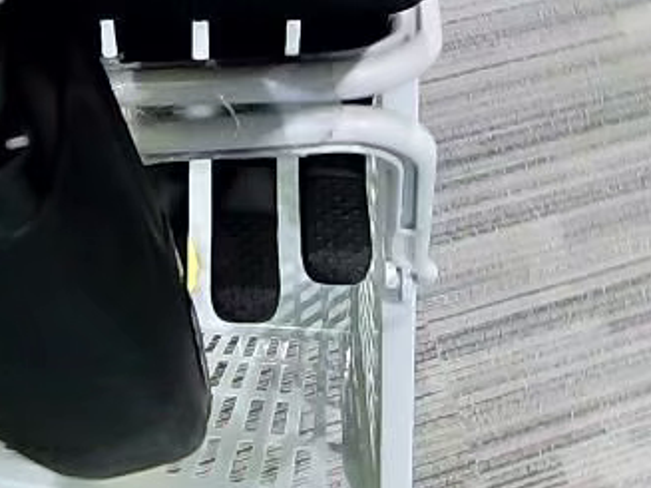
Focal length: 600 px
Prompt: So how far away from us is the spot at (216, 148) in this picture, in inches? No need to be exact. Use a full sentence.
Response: The z-distance from the camera to the spot at (216, 148) is 4 in.

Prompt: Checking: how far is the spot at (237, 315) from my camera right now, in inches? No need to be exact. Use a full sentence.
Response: The estimated depth of the spot at (237, 315) from the camera is 5 in.

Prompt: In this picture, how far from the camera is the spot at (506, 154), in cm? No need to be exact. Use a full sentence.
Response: The distance between the lens and the spot at (506, 154) is 74 cm.

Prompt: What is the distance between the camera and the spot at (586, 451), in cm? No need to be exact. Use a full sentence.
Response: The camera is separated from the spot at (586, 451) by 70 cm.

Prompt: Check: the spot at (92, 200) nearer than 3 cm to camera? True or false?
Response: False.

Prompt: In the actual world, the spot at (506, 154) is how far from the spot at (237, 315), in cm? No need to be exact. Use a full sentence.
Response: The spot at (237, 315) lies at a distance from the spot at (506, 154) of about 67 cm.

